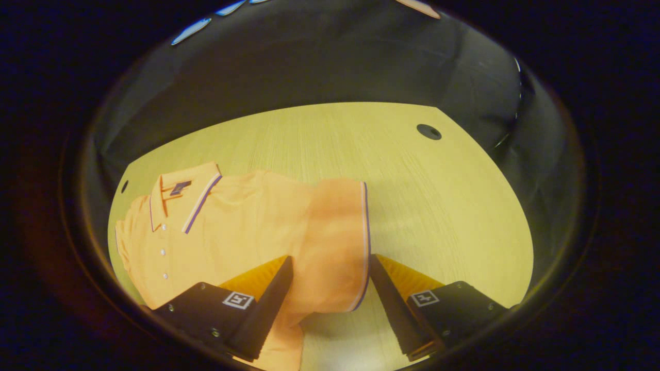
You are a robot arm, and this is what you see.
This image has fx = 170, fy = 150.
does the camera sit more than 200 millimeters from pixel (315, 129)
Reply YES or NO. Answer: YES
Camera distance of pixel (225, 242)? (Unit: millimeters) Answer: Approx. 156 millimeters
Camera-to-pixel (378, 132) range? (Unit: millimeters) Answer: Approx. 262 millimeters
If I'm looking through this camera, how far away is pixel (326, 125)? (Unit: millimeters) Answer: Approx. 277 millimeters
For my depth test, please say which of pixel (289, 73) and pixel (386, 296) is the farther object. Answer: Pixel (289, 73)
